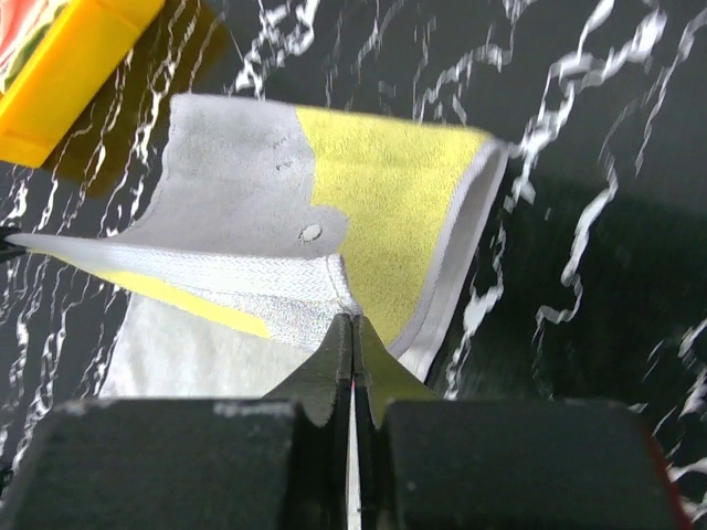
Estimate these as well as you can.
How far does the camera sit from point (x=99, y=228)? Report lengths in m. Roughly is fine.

About 0.39m from the camera.

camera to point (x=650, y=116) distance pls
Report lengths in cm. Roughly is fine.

21cm.

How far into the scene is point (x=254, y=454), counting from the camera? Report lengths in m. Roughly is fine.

0.03m.

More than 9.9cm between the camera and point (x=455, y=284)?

yep

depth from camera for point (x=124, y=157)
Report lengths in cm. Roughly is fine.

Approximately 39cm.

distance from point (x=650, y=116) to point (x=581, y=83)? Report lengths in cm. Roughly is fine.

Approximately 4cm.

